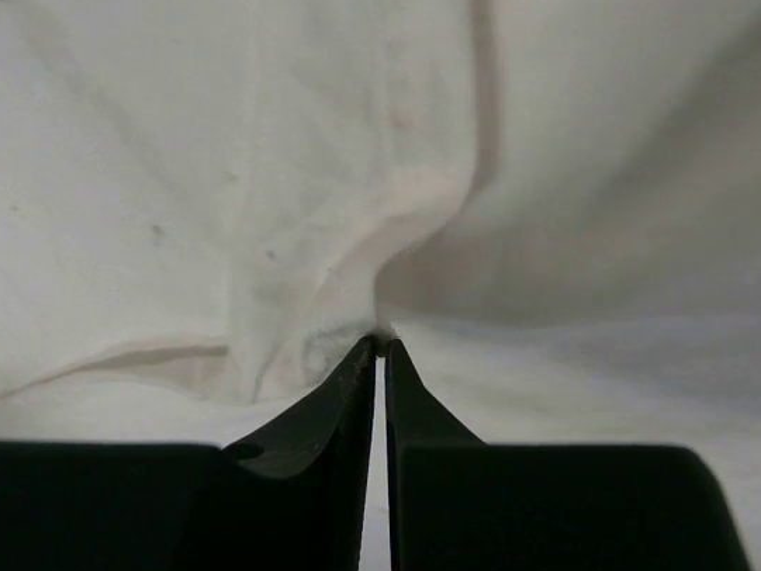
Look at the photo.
**Quick one: lateral offset from the jaws to the white cloth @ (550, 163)? A rough figure will do.**
0.04 metres to the right

**Ignoring left-right and up-down, how far ahead of the fingers along the approach axis is the white cloth? A rough figure will do.**
0.02 metres

